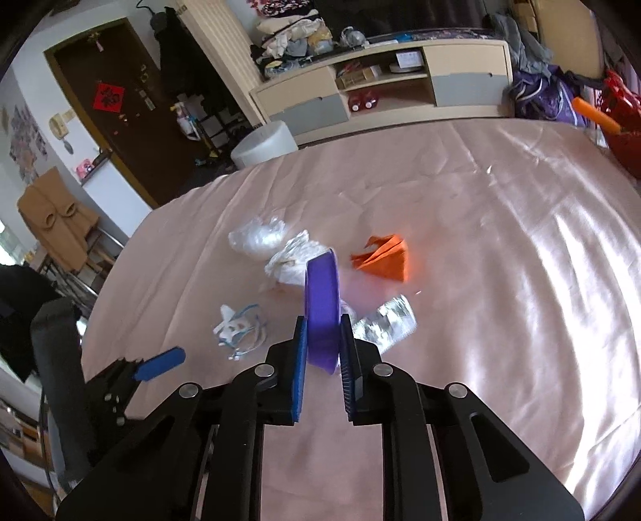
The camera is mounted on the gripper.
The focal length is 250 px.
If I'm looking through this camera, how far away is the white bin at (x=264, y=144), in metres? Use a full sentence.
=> The distance from the camera to the white bin at (x=264, y=144) comes out to 1.02 meters.
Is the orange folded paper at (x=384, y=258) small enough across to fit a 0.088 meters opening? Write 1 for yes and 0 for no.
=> 1
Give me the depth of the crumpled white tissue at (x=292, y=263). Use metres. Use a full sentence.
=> The distance from the camera to the crumpled white tissue at (x=292, y=263) is 0.20 meters.
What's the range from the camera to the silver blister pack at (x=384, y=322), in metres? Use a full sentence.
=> The photo places the silver blister pack at (x=384, y=322) at a depth of 0.14 meters.
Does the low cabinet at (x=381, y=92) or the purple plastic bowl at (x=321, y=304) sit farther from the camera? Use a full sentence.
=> In terms of distance to the camera, between the low cabinet at (x=381, y=92) and the purple plastic bowl at (x=321, y=304) the larger belongs to the low cabinet.
